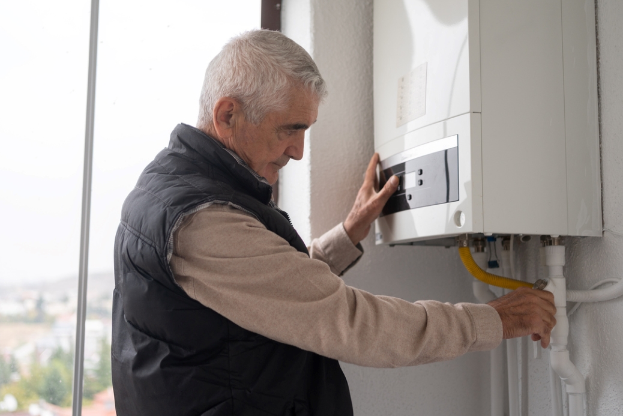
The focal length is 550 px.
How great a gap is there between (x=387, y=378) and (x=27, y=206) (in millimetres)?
952

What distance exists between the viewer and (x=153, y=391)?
842 millimetres

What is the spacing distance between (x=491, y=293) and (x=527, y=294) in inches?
13.8

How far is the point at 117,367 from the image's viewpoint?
914 mm

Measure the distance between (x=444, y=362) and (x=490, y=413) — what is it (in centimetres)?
17

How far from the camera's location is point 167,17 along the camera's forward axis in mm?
1446

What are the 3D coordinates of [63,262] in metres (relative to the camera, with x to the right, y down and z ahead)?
(-0.59, 0.13, 1.30)

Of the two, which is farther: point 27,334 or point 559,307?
point 27,334

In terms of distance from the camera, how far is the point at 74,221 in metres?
1.31

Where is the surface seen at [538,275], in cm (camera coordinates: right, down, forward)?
(51, 15, 124)

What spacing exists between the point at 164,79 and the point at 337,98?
0.46 metres

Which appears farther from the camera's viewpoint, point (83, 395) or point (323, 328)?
point (83, 395)

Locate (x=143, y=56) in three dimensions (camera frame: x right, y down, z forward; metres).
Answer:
(-0.44, -0.39, 1.42)

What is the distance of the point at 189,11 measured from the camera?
147 centimetres

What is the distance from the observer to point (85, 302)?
50.6 inches

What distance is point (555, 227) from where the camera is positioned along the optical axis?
1012 millimetres

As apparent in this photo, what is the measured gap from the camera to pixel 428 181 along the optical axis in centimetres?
108

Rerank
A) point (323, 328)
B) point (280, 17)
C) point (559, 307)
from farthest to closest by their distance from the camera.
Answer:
point (280, 17) > point (559, 307) > point (323, 328)

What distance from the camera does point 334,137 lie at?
1.38m

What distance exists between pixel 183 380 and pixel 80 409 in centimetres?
60

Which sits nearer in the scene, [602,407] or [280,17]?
[602,407]

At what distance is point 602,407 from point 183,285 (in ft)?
2.80

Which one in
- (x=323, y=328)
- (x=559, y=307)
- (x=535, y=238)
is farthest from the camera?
(x=535, y=238)
